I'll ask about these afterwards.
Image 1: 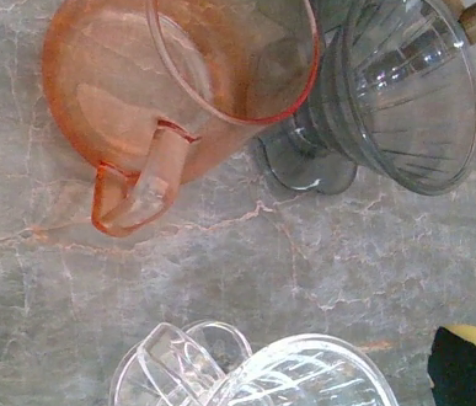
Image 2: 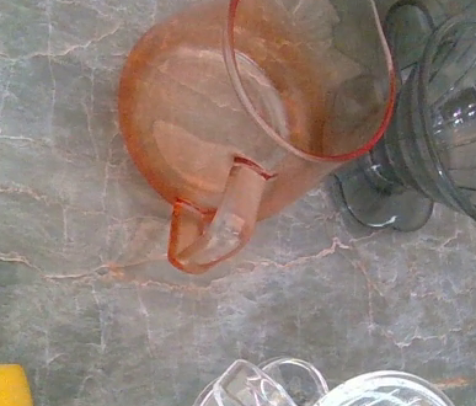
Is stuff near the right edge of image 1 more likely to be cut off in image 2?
yes

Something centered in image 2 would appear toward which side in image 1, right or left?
left

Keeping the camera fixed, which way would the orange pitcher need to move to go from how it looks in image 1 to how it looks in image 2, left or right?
right

